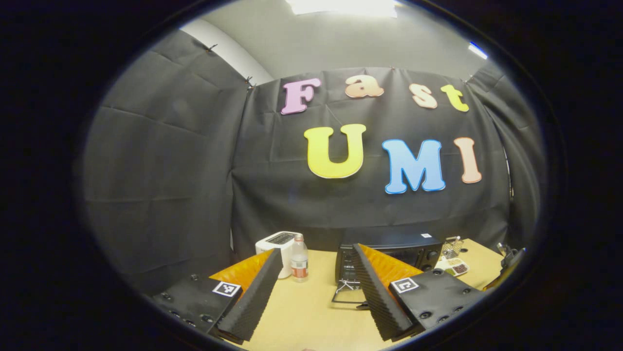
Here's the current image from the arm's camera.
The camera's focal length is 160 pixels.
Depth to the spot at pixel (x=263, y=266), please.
Approx. 10.1 cm
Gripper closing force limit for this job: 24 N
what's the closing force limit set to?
24 N
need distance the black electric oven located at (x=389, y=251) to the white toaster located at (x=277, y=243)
Approx. 39.4 cm
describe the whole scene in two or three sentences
The two jaws of a gripper, black with orange parts, reach over a light wood table. A white toaster, a clear plastic bottle and a black boxy appliance stand on it, with some small items at the right. Black curtains hang behind, with big colored letters reading Fast UMI.
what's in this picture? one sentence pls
A fisheye view of a gripper over a light wooden table with a white toaster, a clear bottle and a black oven-like appliance, in front of a black curtain with colorful letters.
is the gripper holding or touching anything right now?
No, it looks empty
